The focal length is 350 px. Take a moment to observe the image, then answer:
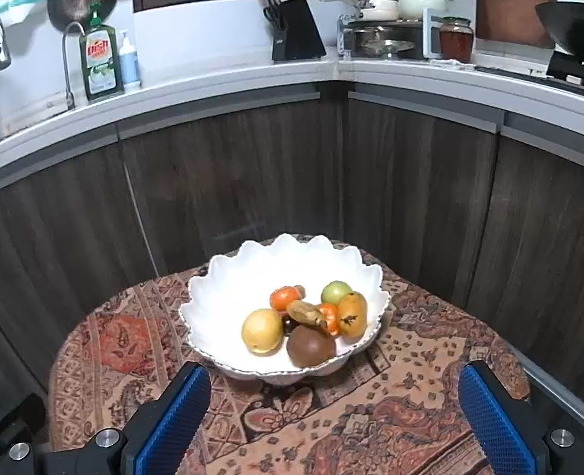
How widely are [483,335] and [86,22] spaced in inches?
47.43

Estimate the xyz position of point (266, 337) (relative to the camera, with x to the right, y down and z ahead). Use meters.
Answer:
(-0.034, 0.125, 0.431)

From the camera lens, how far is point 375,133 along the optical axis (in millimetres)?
626

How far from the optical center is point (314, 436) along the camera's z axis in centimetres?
34.4

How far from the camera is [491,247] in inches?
17.98

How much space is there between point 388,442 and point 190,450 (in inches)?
8.82

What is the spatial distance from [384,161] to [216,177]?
0.318 meters

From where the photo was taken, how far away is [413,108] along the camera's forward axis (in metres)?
0.514

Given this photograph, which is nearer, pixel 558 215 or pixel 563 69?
pixel 558 215

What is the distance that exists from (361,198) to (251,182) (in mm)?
234

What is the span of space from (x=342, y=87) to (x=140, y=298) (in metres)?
0.566

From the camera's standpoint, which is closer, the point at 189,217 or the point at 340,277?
the point at 340,277

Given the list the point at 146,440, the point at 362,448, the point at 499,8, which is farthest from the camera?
the point at 499,8

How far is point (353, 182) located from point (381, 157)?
0.123 meters

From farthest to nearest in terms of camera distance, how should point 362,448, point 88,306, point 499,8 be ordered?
1. point 499,8
2. point 88,306
3. point 362,448

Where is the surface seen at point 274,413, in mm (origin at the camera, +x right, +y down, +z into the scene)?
(-24, 206, 377)

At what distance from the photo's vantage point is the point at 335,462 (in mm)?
311

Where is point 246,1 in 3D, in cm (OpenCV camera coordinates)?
(-17.8, -80.2, 99.2)

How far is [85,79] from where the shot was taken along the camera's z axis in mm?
813

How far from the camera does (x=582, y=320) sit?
328 mm

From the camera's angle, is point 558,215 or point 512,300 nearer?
point 558,215

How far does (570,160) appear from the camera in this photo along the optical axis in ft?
0.995

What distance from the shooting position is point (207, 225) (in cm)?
69.6
